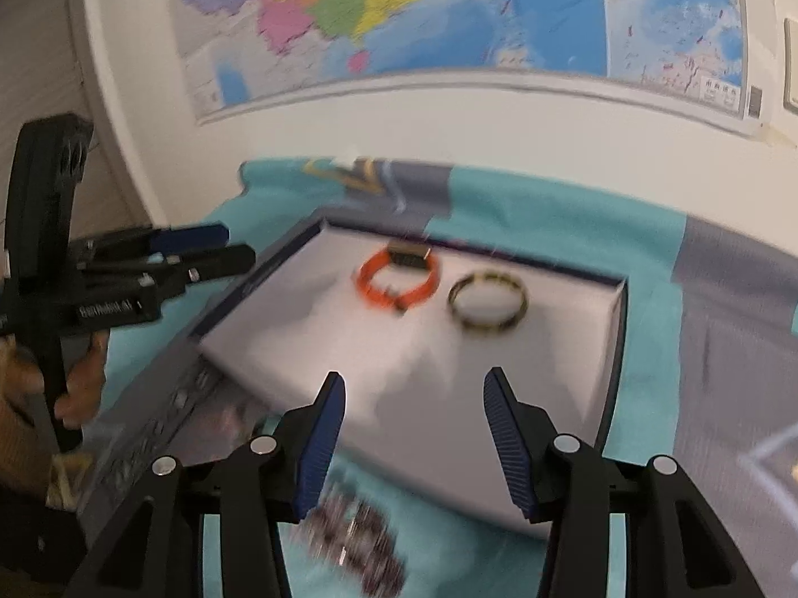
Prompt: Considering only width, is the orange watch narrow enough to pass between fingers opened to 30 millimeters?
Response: No

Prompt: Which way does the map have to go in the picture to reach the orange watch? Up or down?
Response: Down

